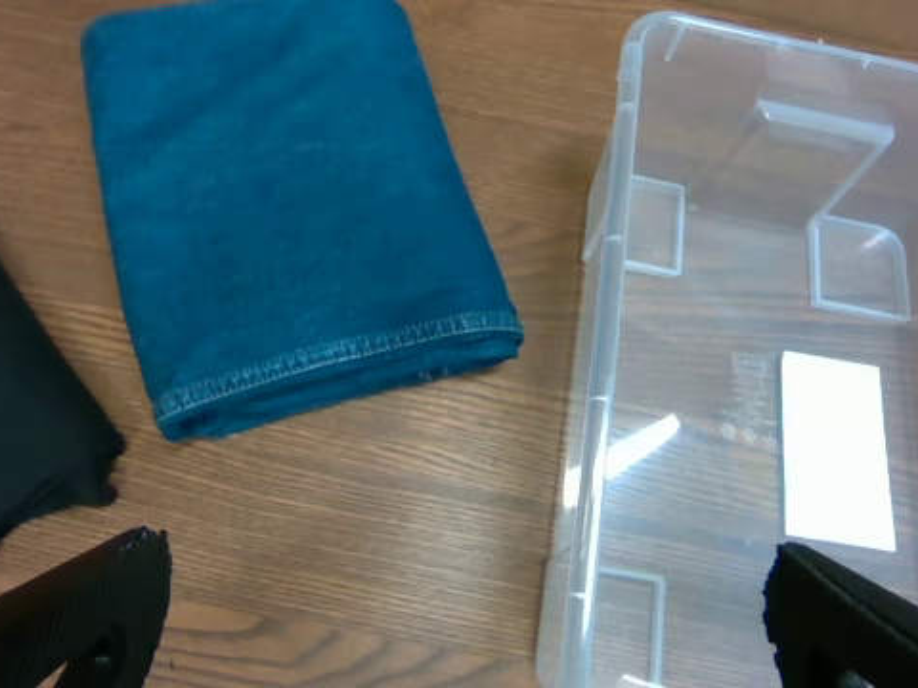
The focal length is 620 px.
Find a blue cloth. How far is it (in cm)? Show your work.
Pixel: (312, 285)
Endpoints: (112, 239), (451, 151)
Apparent size = sqrt((451 - 112)^2 + (239 - 151)^2) = 350 px
True size ≈ 21.3 cm
Depth = focal length * true size / apparent size = 620 * 21.3 / 350 = 37.7 cm
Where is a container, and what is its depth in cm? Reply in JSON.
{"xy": [830, 241], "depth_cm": 46.3}
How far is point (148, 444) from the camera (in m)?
0.371
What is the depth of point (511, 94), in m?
0.488
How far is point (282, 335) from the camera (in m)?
0.339
